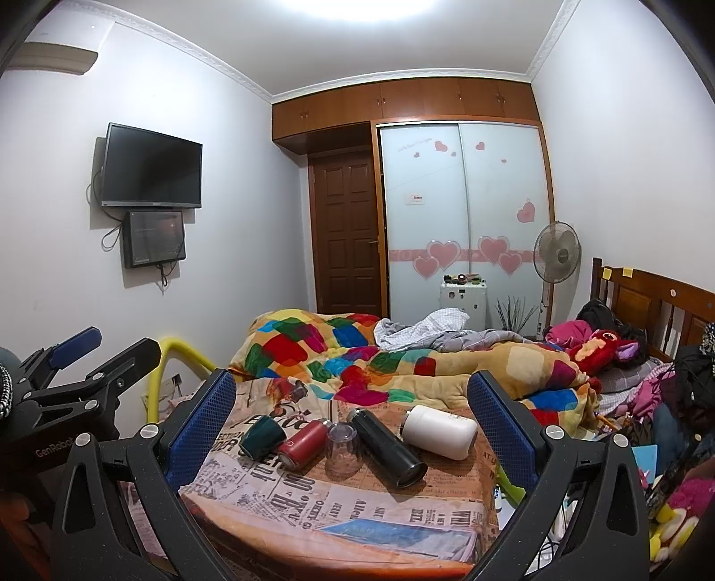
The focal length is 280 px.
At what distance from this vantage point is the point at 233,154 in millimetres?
1886

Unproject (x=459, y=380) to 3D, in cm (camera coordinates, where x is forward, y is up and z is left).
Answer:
(78.6, -26.2, -34.5)

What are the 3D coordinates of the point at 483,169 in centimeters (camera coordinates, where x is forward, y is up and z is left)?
(196.4, 107.1, -114.0)

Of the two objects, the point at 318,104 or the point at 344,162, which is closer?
the point at 318,104

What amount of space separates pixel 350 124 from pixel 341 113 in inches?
5.97

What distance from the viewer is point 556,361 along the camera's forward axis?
680 millimetres

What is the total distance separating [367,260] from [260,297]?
1282 mm

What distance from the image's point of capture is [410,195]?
7.286 feet

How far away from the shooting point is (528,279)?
2.017 meters

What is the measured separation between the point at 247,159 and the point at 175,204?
1010 millimetres

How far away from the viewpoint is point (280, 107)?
232.8 cm

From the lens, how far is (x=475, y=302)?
189.1 centimetres

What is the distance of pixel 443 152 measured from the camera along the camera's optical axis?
2046mm

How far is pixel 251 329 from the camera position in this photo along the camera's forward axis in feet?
4.367

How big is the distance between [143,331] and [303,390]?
3.480 feet

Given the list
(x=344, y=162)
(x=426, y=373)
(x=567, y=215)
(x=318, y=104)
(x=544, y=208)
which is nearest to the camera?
(x=426, y=373)

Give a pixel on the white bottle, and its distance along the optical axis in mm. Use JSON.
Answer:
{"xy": [440, 431], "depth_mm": 438}

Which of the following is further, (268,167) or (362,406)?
(268,167)
